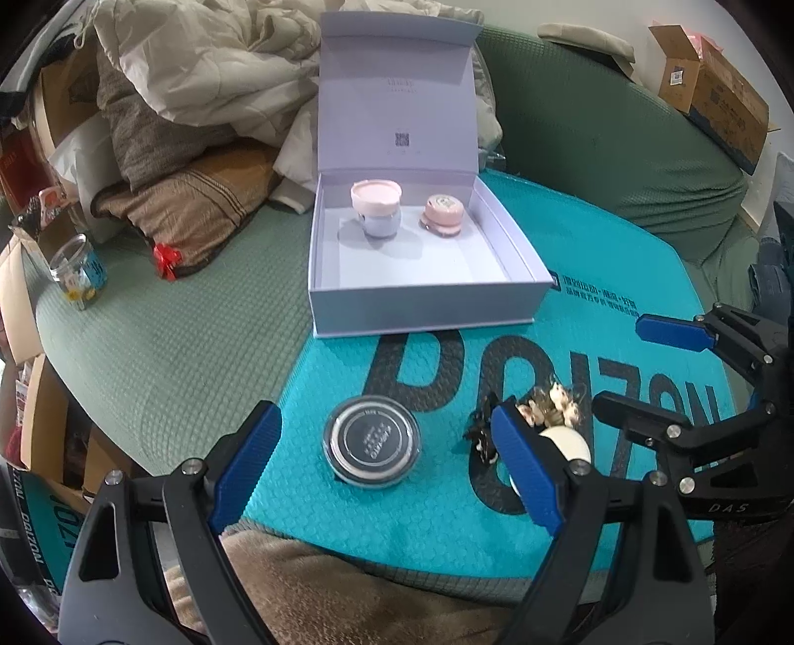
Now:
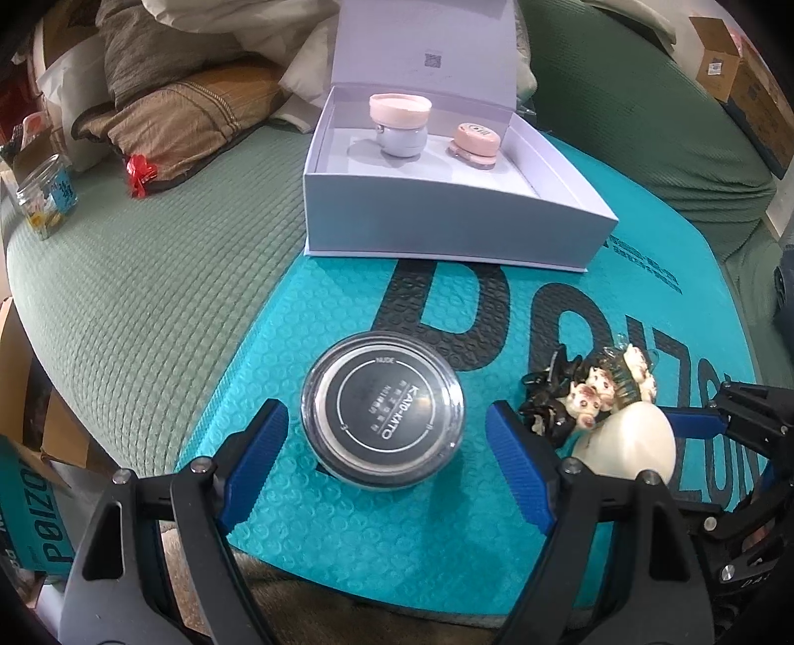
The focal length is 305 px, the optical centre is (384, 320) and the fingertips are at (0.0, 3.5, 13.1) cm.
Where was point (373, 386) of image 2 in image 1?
[365, 428]
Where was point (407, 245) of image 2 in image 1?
[386, 325]
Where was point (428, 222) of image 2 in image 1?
[397, 310]
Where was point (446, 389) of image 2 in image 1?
[409, 427]
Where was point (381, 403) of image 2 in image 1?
[370, 437]
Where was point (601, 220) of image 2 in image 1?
[538, 285]
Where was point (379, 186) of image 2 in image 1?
[363, 294]
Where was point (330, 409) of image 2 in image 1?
[340, 443]
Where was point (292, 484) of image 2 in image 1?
[320, 490]
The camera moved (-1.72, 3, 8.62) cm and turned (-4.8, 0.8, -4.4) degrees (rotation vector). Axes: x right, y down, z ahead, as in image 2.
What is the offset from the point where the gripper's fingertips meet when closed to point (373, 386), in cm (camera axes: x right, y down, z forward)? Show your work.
Same point in image 1: (365, 428)
Lens distortion: too large to triangulate
Estimated depth ~ 11.6 cm
Right of the camera = (x - centre x) * depth / focal length = (373 - 384) * 11.6 / 305 = -0.4 cm
Down from the camera = (y - centre y) * depth / focal length = (386 - 320) * 11.6 / 305 = 2.5 cm
From the fingertips = (right, down, depth) - fingertips = (-0.4, 2.5, 11.6) - (0.0, 3.5, 13.1) = (-0.4, -1.0, -1.5) cm
Between the fingers? maybe
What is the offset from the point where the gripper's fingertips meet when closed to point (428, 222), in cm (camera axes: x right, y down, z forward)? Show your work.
Same point in image 1: (397, 310)
Lens distortion: too large to triangulate
Estimated depth ~ 17.8 cm
Right of the camera ~ 2.7 cm
Down from the camera ~ -6.0 cm
From the fingertips = (right, down, depth) - fingertips = (2.7, -6.0, 17.8) - (0.0, 3.5, 13.1) = (2.7, -9.5, 4.7) cm
Between the fingers? no
